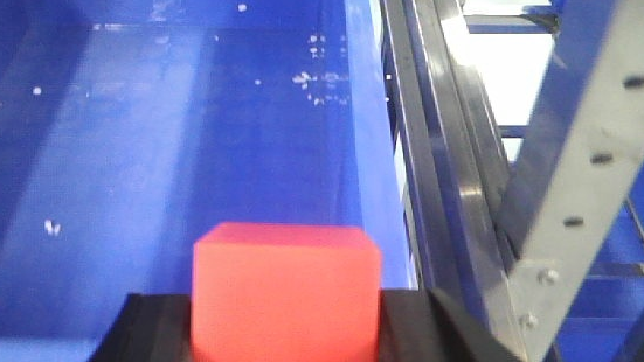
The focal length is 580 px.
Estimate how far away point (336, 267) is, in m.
0.099
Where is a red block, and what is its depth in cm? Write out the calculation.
Pixel: (286, 293)
Edges: (192, 322), (377, 329)
Size in pixels = sqrt((377 - 192)^2 + (329 - 322)^2) = 185 px
True size ≈ 3.2 cm
Distance = focal length * true size / size in pixels = 580 * 3.2 / 185 = 10.0 cm
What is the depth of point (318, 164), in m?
0.494
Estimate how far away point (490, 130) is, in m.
0.522
